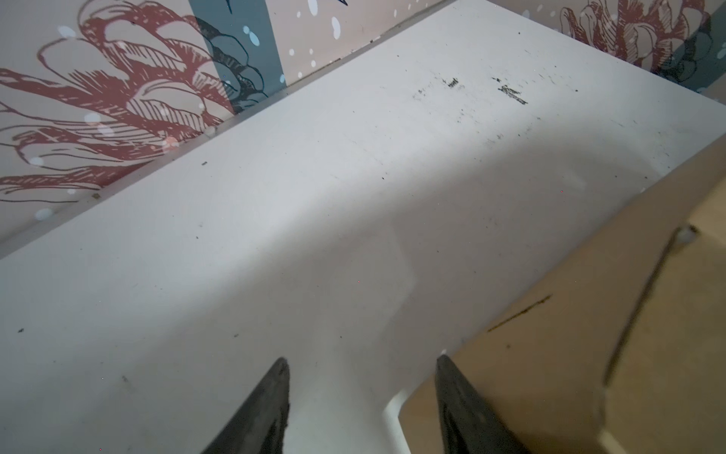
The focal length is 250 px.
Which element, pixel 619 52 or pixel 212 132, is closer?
pixel 212 132

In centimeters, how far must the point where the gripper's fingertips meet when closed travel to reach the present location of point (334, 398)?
10.6

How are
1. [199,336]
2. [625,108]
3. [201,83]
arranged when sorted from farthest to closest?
[625,108] > [201,83] > [199,336]

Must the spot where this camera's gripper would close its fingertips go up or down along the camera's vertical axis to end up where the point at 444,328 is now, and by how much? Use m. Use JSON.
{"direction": "down", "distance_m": 0.031}

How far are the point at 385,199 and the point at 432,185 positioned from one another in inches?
2.25

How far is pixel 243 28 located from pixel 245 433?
364 millimetres

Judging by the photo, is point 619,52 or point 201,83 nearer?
point 201,83

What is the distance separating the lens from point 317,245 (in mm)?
233

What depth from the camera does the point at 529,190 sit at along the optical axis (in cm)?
29.4

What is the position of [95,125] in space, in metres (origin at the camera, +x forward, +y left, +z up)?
(0.237, 0.249, 0.084)

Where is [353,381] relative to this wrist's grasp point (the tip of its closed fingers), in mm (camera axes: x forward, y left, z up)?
(88, 6, -57)

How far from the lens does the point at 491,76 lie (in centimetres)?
41.2

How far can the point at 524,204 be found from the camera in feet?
0.93

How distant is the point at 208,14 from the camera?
0.26 m

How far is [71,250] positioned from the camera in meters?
0.21

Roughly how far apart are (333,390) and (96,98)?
0.31 m

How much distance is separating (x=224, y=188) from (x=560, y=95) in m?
0.50

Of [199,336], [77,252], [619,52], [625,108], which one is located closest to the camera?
[199,336]

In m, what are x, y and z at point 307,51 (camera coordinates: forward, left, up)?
(0.377, 0.080, 0.236)

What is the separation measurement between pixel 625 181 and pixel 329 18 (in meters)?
0.45

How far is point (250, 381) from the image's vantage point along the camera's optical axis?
17.7 centimetres

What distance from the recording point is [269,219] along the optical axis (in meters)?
0.24

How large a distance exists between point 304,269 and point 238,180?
0.12 meters

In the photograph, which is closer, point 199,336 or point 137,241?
point 199,336

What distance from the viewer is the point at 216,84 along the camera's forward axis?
0.30 metres

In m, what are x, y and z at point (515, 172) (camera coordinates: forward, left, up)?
(0.307, -0.186, 0.056)

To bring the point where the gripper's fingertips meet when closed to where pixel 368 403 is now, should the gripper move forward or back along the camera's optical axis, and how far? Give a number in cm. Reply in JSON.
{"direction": "forward", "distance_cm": 8.3}
